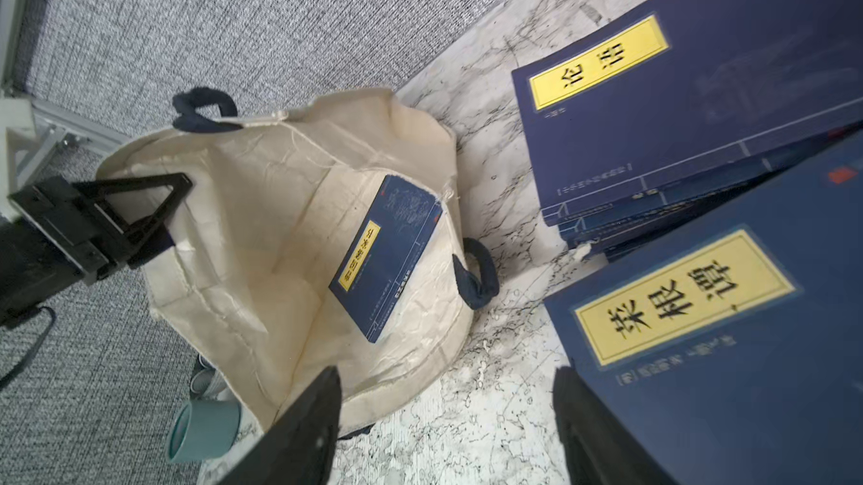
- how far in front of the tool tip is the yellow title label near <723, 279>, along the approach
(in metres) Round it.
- 0.07 m
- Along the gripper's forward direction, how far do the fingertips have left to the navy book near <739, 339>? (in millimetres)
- 50 mm
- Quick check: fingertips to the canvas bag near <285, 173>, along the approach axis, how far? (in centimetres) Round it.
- 34 cm
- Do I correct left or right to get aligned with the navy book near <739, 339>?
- right
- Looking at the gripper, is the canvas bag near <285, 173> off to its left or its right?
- left
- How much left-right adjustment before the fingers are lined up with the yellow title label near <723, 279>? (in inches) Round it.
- right by 5 in
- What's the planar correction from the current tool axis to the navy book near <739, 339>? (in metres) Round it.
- right by 0.14 m and down by 0.03 m
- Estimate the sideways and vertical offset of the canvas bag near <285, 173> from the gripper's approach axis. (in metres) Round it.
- left by 0.22 m and down by 0.07 m
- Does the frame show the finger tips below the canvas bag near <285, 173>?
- yes
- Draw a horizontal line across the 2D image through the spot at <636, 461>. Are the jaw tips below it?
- no
